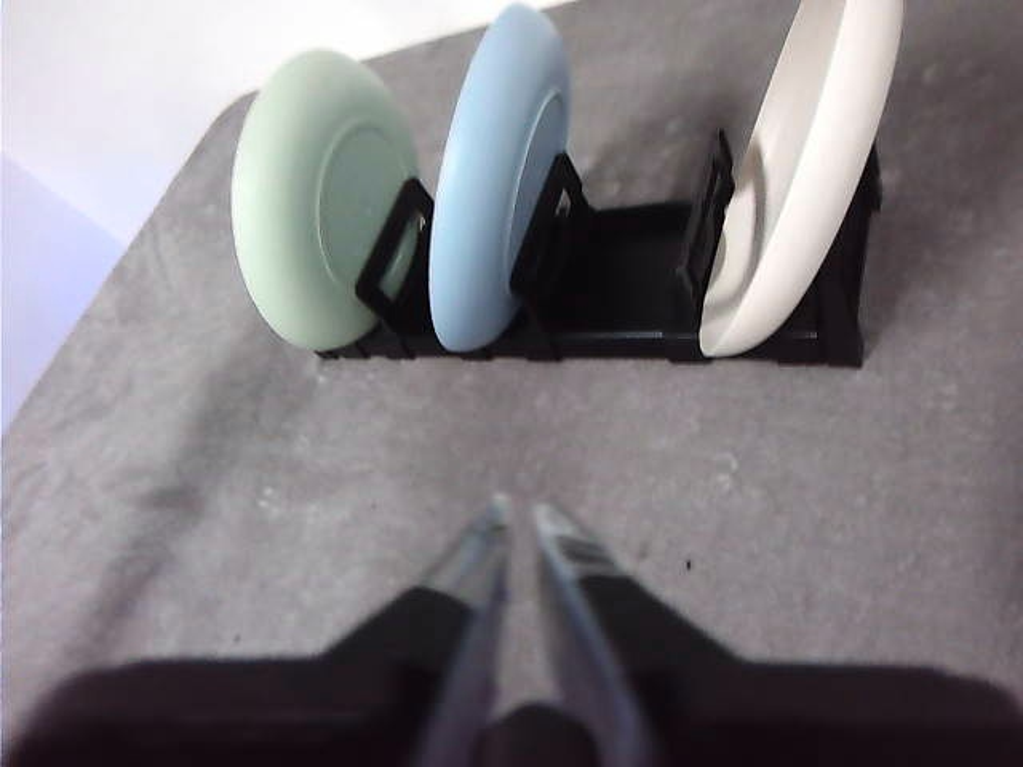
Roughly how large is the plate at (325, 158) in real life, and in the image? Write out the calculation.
Physical size ≈ 18.2 cm
Edges: (280, 334), (353, 61)
Apparent size = √((353 - 280)² + (334 - 61)²) = 283 px
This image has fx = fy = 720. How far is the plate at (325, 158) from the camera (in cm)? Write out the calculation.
Depth = focal length · physical size / apparent size = 720 · 18.2 / 283 = 46.3 cm
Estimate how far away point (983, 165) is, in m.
0.39
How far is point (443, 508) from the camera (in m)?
0.45
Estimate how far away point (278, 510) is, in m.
0.52
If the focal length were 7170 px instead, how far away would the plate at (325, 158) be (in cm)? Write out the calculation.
Depth = focal length · physical size / apparent size = 7170 · 18.2 / 283 = 461.1 cm
